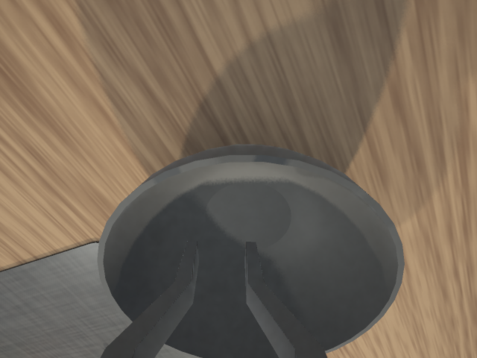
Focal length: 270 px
Question: What vertical offset, in the gripper frame, lies between the surface at (121, 274) and the gripper's approach axis?
(A) up 2.7 centimetres
(B) down 2.7 centimetres
Answer: B

Question: To grab the surface at (35, 227), do I steer left or right?
(A) left
(B) right
Answer: A

Question: Can you tell me how I should move the hand, sideways, vertically and forward or back, to get to the surface at (16, 274)?
(A) left 19.1 centimetres, down 9.4 centimetres and forward 6.4 centimetres
(B) right 19.1 centimetres, down 9.4 centimetres and forward 6.4 centimetres
(C) right 19.1 centimetres, up 9.4 centimetres and forward 6.4 centimetres
(D) left 19.1 centimetres, up 9.4 centimetres and forward 6.4 centimetres
Answer: A

Question: How far away from the fingertips is the bowl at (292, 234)?
(A) 4.5 centimetres
(B) 8.1 centimetres
Answer: B

